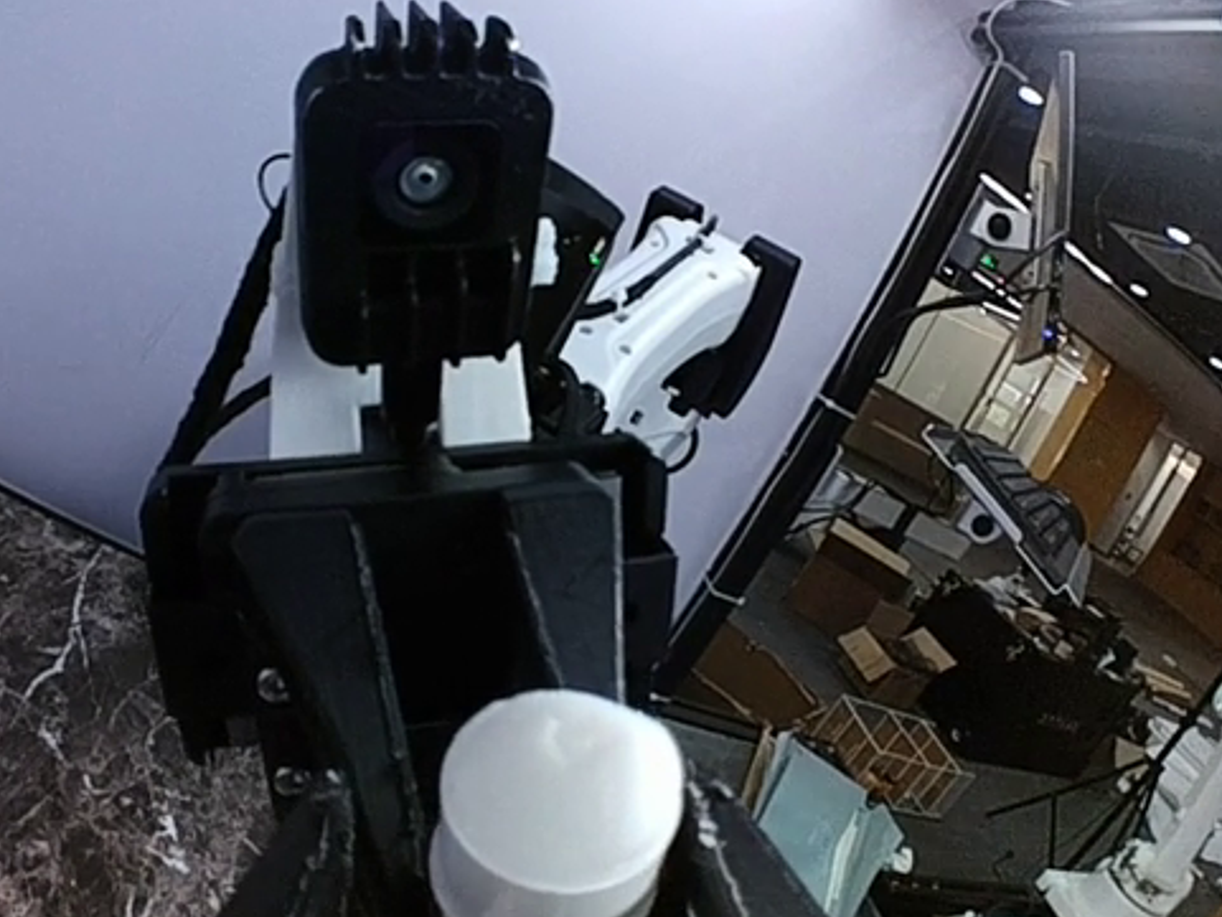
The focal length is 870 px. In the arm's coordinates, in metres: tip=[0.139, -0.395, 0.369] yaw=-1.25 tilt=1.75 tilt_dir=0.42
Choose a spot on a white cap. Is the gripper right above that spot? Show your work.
White cap: at (557, 811)
Going straight down, the gripper lands: below the picture
Offset right in the picture: about -0.005 m
Offset up in the picture: about -0.022 m, after correcting for the viewing angle (in raw pixels, the point is above the landing spot)
Picture right, in the arm's axes = (cos(yaw), sin(yaw)) = (cos(-1.25), sin(-1.25)) = (0.315, -0.949)
Picture up, in the arm's axes = (-sin(yaw), cos(yaw)) = (0.949, 0.315)
Move = offset right * picture right + offset up * picture up = -0.005 * (0.315, -0.949) + (-0.022) * (0.949, 0.315) = (-0.022, -0.002) m
New position = tip + move = (0.139, -0.395) + (-0.022, -0.002) = (0.117, -0.397) m
Distance to move = sqrt((-0.022)^2 + (-0.002)^2) = 0.022 m
Lined up (within 0.02 m)? 0.022 >= 0.02, so no
